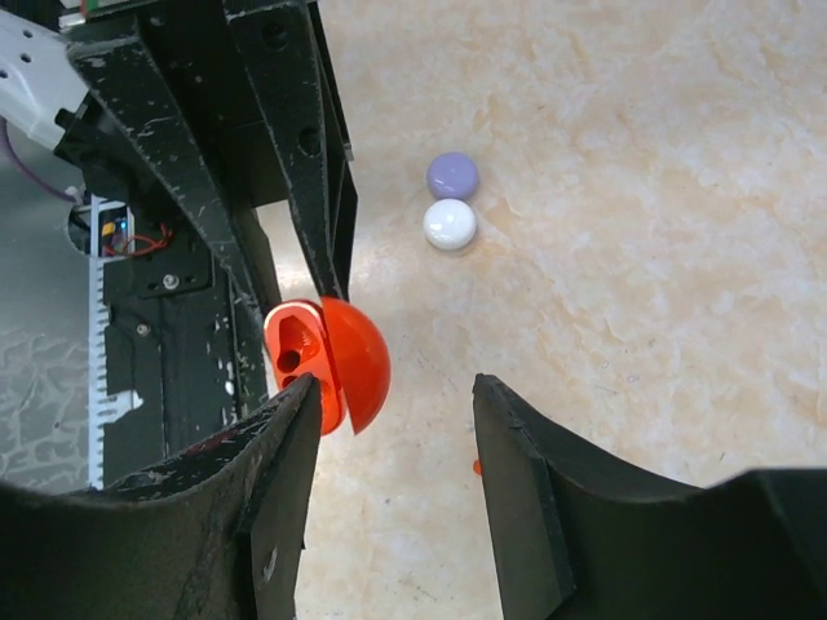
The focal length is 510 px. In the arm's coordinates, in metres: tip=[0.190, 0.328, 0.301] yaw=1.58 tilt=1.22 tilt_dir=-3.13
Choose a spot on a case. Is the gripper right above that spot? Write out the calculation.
Case: at (322, 362)
Spot straight below the gripper: (410, 455)
Gap right in the image ≈ -0.026 m
Gap up in the image ≈ 0.010 m
Image right, in the arm's axes = (cos(yaw), sin(yaw)) = (cos(1.58), sin(1.58)) = (-0.009, 1.000)
Image up, in the arm's axes = (-sin(yaw), cos(yaw)) = (-1.000, -0.009)
Move = gap right * image right + gap up * image up = -0.026 * (-0.009, 1.000) + 0.010 * (-1.000, -0.009) = (-0.010, -0.026) m
New position = tip + move = (0.190, 0.328) + (-0.010, -0.026) = (0.180, 0.302) m
Length of the move = sqrt((-0.010)^2 + (-0.026)^2) = 0.028 m
Lined up (within 0.02 m)? 0.028 >= 0.02, so no
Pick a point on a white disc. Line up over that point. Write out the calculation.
White disc: at (450, 224)
Spot straight below the gripper: (410, 455)
Gap right in the image ≈ 0.036 m
Gap up in the image ≈ 0.200 m
Image right, in the arm's axes = (cos(yaw), sin(yaw)) = (cos(1.58), sin(1.58)) = (-0.009, 1.000)
Image up, in the arm's axes = (-sin(yaw), cos(yaw)) = (-1.000, -0.009)
Move = gap right * image right + gap up * image up = 0.036 * (-0.009, 1.000) + 0.200 * (-1.000, -0.009) = (-0.200, 0.034) m
New position = tip + move = (0.190, 0.328) + (-0.200, 0.034) = (-0.010, 0.362) m
Length of the move = sqrt((-0.200)^2 + 0.034^2) = 0.203 m
Already lined up (within 0.02 m)? 0.203 >= 0.02, so no
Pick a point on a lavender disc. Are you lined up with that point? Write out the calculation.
Lavender disc: at (451, 173)
Spot straight below the gripper: (410, 455)
Gap right in the image ≈ 0.038 m
Gap up in the image ≈ 0.255 m
Image right, in the arm's axes = (cos(yaw), sin(yaw)) = (cos(1.58), sin(1.58)) = (-0.009, 1.000)
Image up, in the arm's axes = (-sin(yaw), cos(yaw)) = (-1.000, -0.009)
Move = gap right * image right + gap up * image up = 0.038 * (-0.009, 1.000) + 0.255 * (-1.000, -0.009) = (-0.255, 0.036) m
New position = tip + move = (0.190, 0.328) + (-0.255, 0.036) = (-0.065, 0.364) m
Length of the move = sqrt((-0.255)^2 + 0.036^2) = 0.258 m
Lined up (within 0.02 m)? 0.258 >= 0.02, so no
